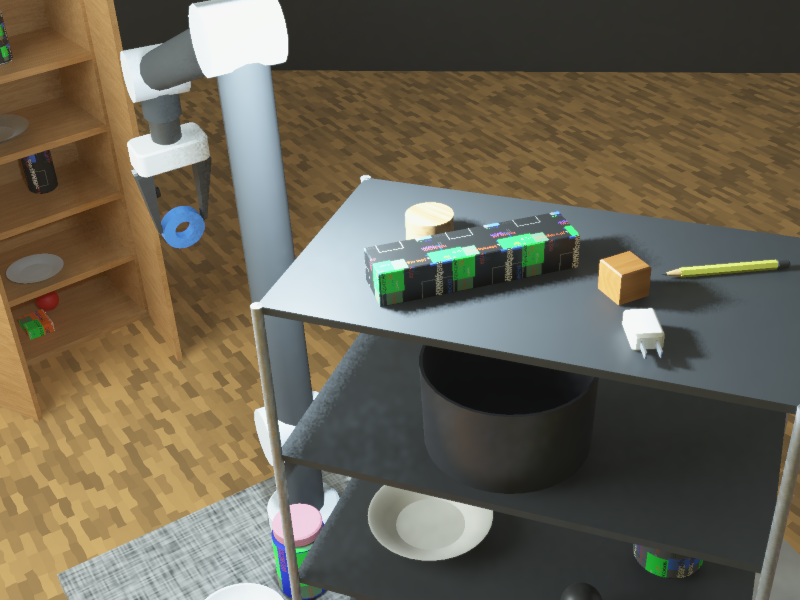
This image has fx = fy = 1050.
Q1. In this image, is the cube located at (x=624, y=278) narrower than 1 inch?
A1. No.

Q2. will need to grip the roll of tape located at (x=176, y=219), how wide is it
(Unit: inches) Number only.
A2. 2.8

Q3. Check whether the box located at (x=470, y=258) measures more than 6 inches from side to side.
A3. No.

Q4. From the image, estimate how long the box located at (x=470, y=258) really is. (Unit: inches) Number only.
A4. 7.7

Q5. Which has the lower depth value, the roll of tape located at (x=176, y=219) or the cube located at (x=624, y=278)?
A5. cube

